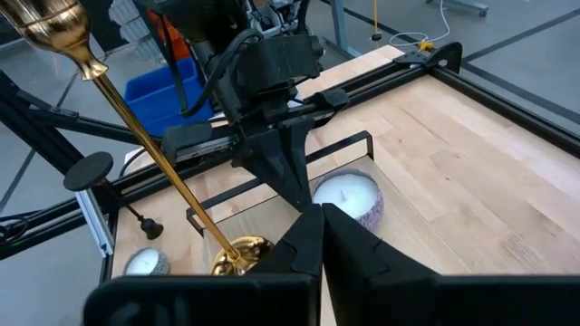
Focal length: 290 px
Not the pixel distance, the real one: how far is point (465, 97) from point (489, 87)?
Straight line: 160.3 cm.
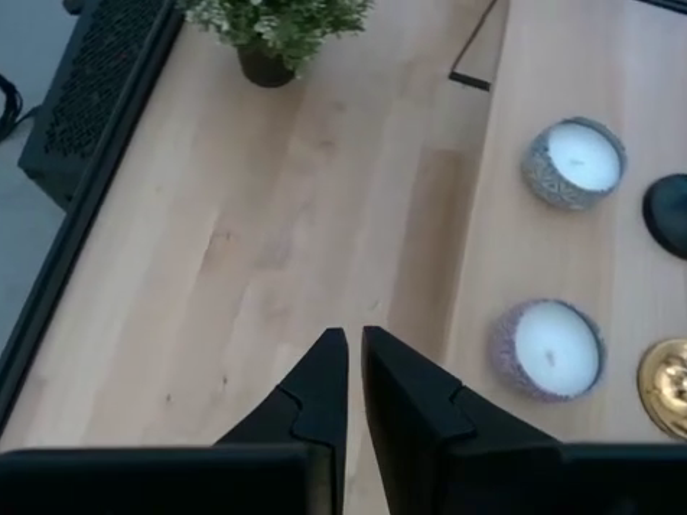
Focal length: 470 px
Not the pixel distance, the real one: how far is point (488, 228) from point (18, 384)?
Straight line: 40.5 cm.
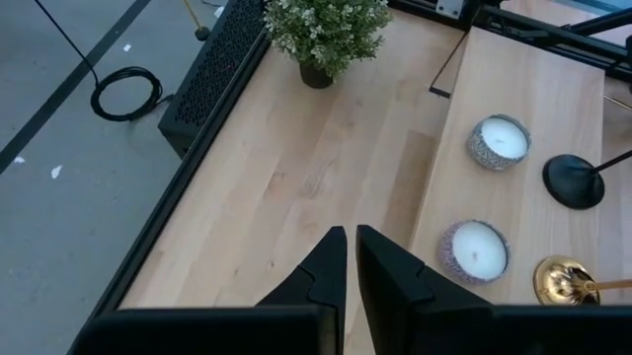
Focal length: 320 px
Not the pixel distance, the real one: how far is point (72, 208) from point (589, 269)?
Straight line: 161.3 cm.
